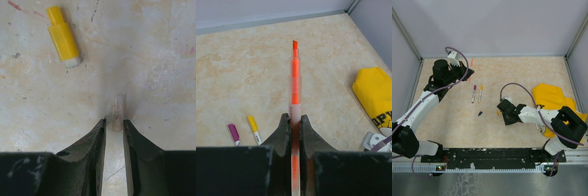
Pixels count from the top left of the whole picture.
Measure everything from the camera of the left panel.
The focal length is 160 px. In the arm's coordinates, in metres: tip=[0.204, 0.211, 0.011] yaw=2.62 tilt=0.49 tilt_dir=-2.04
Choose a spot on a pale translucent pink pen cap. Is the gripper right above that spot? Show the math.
Pale translucent pink pen cap: pixel (118, 112)
Spot straight below the gripper: (115, 120)
Error right in the picture ≈ 0.002 m
Error up in the picture ≈ 0.008 m
Picture right, in the arm's axes = (cos(yaw), sin(yaw)) = (cos(2.62), sin(2.62)) = (-0.867, 0.498)
Picture up, in the arm's axes = (-sin(yaw), cos(yaw)) = (-0.498, -0.867)
Move = error right × picture right + error up × picture up = 0.002 × (-0.867, 0.498) + 0.008 × (-0.498, -0.867) = (-0.006, -0.006) m
Target = tip + move = (0.204, 0.211) + (-0.006, -0.006) = (0.198, 0.205) m
Length of the move = √((-0.006)² + (-0.006)²) = 0.008 m
Lined up (within 0.02 m)? 0.008 < 0.02, so yes
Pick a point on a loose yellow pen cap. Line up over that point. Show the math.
Loose yellow pen cap: pixel (63, 38)
Spot straight below the gripper: (115, 120)
Error right in the picture ≈ -0.035 m
Error up in the picture ≈ 0.072 m
Picture right, in the arm's axes = (cos(yaw), sin(yaw)) = (cos(2.62), sin(2.62)) = (-0.867, 0.498)
Picture up, in the arm's axes = (-sin(yaw), cos(yaw)) = (-0.498, -0.867)
Move = error right × picture right + error up × picture up = -0.035 × (-0.867, 0.498) + 0.072 × (-0.498, -0.867) = (-0.006, -0.080) m
Target = tip + move = (0.204, 0.211) + (-0.006, -0.080) = (0.198, 0.131) m
Length of the move = √((-0.006)² + (-0.080)²) = 0.080 m
Already lined up (within 0.02 m)? 0.080 ≥ 0.02, so no
